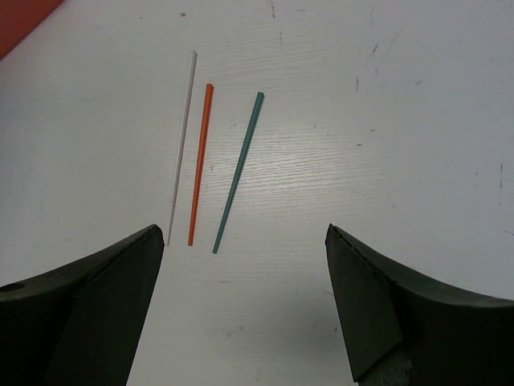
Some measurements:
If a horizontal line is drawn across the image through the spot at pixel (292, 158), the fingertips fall below it.
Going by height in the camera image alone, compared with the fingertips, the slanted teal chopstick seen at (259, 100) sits higher.
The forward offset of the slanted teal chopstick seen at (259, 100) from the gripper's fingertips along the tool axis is 0.23 m.
